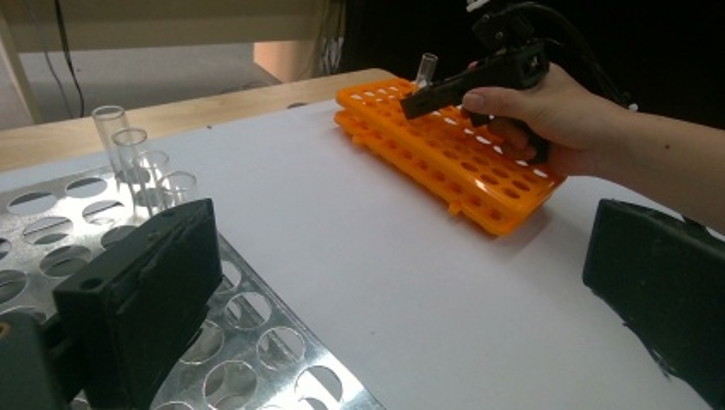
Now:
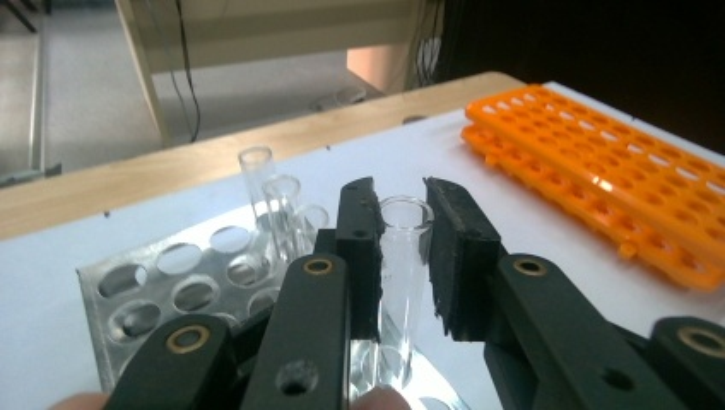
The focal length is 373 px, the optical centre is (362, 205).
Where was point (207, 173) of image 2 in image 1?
[80, 149]
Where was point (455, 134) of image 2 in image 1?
[331, 117]
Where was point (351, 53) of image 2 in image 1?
[258, 48]
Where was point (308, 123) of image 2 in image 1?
[193, 106]
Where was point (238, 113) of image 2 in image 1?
[132, 103]
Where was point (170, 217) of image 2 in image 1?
hidden
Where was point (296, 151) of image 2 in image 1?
[179, 131]
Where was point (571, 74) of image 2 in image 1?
hidden
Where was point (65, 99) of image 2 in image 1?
out of view
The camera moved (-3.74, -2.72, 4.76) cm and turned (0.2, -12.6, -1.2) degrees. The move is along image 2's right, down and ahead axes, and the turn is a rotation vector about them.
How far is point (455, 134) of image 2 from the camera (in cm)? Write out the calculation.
Match in image 1: (331, 117)
Lens distortion: small
Corrected for the turn = (331, 117) rotated by (-0.2, 12.6, 1.2) degrees = (415, 118)
Parallax in x = 415 − 455 = -40 px
Pixels from centre = 415 − 362 = 53 px
Depth = (focal length × move right − pixels from centre × move ahead) ÷ parallax = (373 × (-3.74) − 53 × 4.76) ÷ (-40) = (-1395.02 − 252.28) ÷ (-40) = -1647.3 ÷ (-40) = 41.2 cm
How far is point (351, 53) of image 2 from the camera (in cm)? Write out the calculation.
Match in image 1: (258, 48)
Lens distortion: small
Corrected for the turn = (258, 48) rotated by (-0.2, 12.6, 1.2) degrees = (346, 54)
Parallax in x = 346 − 351 = -5 px, too small to triangulate
Depth ≈ 219.8 cm
